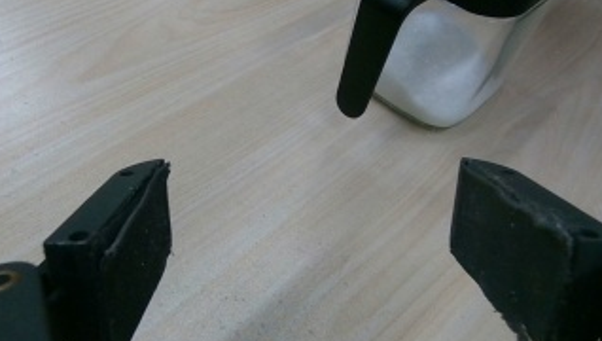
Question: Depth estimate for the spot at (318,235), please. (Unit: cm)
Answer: In camera coordinates, the spot at (318,235) has a depth of 17.0 cm.

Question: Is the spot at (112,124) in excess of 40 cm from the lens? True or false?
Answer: false

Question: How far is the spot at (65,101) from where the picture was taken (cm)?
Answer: The camera sees the spot at (65,101) at a depth of 20.0 cm.

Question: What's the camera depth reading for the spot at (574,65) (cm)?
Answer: From the viewpoint of this photo, the spot at (574,65) is 25.3 cm away.

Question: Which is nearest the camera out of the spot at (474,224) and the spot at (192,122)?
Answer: The spot at (474,224) and the spot at (192,122) differ in depth, and the closer of them is the spot at (474,224).

